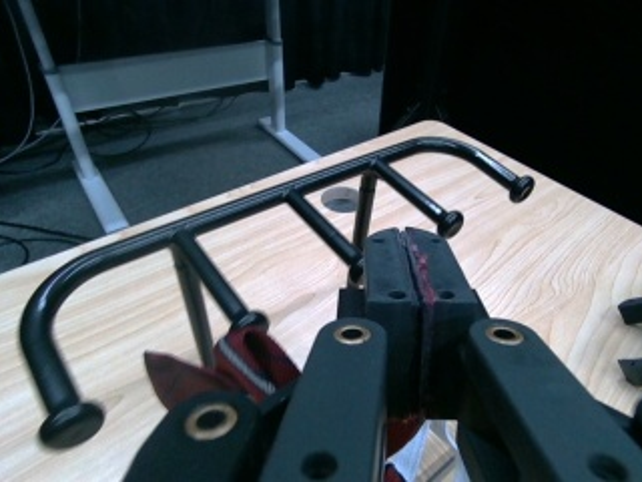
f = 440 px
How far from the camera would you say point (490, 233) is (metres)?
Roughly 0.449 m

How far is point (396, 360) from where the picture was taken (metres)?
Roughly 0.082 m

For this image, determine the depth of point (111, 344). In metres, please.
Roughly 0.343 m

Is point (265, 63) or is point (616, 237) the farther one from the camera?
Point (265, 63)

